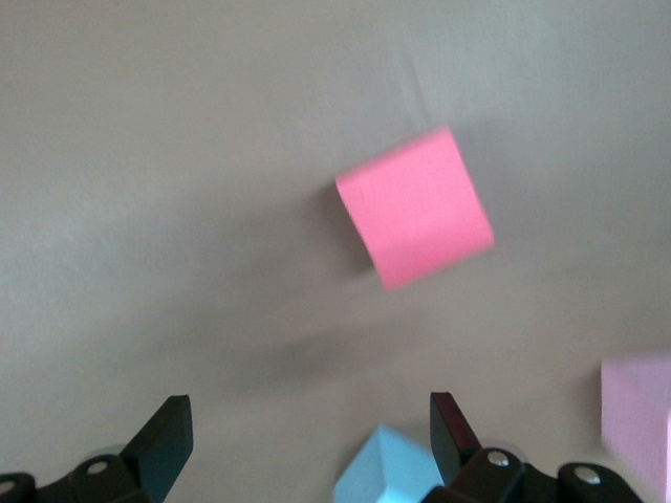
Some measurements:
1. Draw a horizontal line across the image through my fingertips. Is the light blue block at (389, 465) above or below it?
below
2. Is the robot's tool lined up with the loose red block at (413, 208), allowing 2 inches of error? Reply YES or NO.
NO
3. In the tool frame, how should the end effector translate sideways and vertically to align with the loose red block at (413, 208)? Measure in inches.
right: 1.9, up: 3.0
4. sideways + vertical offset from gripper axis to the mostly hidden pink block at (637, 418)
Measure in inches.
right: 7.7, down: 2.0
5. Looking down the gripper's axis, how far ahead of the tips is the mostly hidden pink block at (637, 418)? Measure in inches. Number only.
2.9
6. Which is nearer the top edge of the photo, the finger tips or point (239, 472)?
the finger tips
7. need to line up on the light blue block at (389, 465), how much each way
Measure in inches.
right: 1.7, down: 3.3
